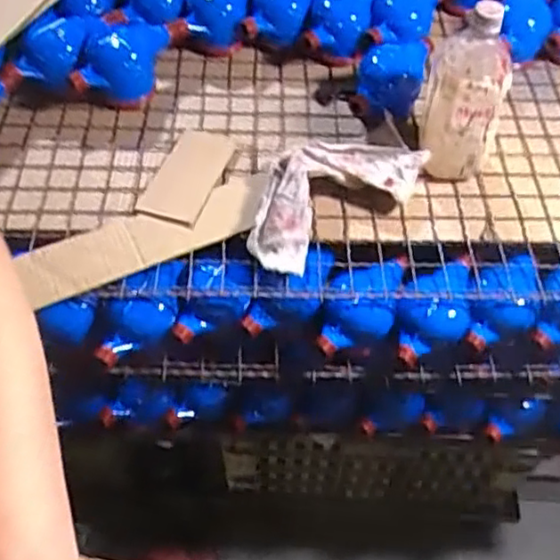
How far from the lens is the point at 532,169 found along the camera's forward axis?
2.714 ft

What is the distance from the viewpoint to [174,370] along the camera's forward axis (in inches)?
29.96

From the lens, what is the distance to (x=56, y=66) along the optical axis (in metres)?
0.82

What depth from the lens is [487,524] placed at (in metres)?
1.14

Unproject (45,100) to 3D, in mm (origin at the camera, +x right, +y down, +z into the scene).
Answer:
(-303, -233, 847)

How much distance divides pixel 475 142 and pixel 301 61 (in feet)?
1.02

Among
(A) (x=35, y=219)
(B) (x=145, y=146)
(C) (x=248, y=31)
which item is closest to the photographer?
(A) (x=35, y=219)

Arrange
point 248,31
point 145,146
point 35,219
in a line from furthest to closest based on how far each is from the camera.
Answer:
1. point 248,31
2. point 145,146
3. point 35,219

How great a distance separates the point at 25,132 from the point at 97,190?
5.82 inches

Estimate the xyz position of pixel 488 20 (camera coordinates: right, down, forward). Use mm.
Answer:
(209, -260, 640)

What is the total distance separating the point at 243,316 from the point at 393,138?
1.018 ft

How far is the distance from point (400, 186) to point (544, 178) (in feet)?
0.66

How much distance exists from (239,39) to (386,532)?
892 mm

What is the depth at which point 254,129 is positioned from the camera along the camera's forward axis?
2.901ft

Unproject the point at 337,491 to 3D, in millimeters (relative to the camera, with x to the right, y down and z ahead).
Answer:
(99, 362, 1110)

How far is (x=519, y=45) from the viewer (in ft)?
2.99

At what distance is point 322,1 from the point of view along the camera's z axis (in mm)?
916

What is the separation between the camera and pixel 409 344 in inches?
28.35

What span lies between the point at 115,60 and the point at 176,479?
74.8 centimetres

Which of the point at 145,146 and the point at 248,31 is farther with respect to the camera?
the point at 248,31

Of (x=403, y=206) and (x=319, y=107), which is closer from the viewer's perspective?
(x=403, y=206)

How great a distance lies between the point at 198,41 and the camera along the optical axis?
88.7 centimetres

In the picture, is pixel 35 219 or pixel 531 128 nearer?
pixel 35 219
